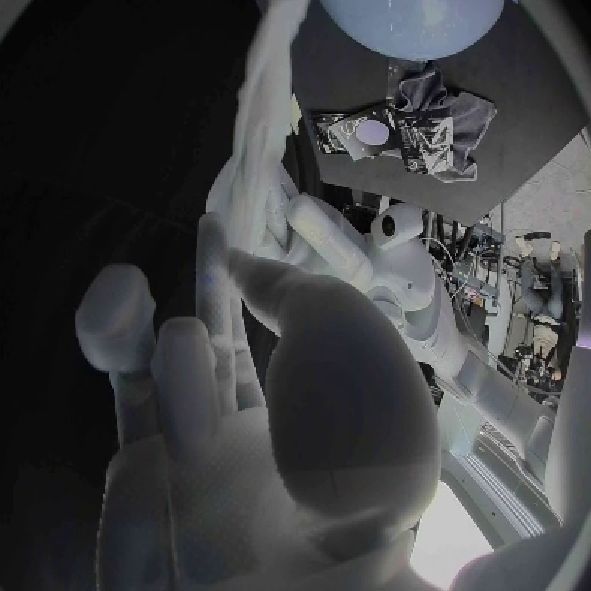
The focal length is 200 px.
<question>Is the point at (136, 132) or the point at (187, 183) the nearer one?</question>
<answer>point at (136, 132)</answer>
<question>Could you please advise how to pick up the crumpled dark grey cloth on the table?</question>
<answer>Pinch a loose edge and lift gently.</answer>
<question>Check if the point at (343, 144) is closer to camera than the point at (124, 235). (yes/no)</question>
<answer>no</answer>
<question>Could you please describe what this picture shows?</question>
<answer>A pale robotic hand is in the foreground with a long, light strip of material by its fingers, while a dark table with several items on it, robot arm parts, cables and a person are visible beyond.</answer>
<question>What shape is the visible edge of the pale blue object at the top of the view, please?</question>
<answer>Its visible edge is rounded.</answer>
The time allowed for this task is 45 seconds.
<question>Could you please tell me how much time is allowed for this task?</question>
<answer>The time allowed is 45 seconds.</answer>
<question>Checking: how far is the point at (424, 142) from my camera right now? Measure in m.</question>
<answer>0.374</answer>
<question>How far does the point at (96, 406) lie from the point of view of this shot? Measure in m.</question>
<answer>0.333</answer>
